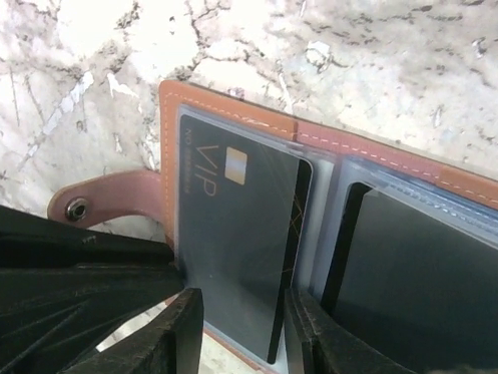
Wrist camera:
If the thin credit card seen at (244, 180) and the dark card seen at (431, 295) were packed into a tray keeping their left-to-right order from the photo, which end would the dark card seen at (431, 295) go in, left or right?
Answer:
right
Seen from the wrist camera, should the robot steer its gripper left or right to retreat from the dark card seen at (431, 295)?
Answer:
left
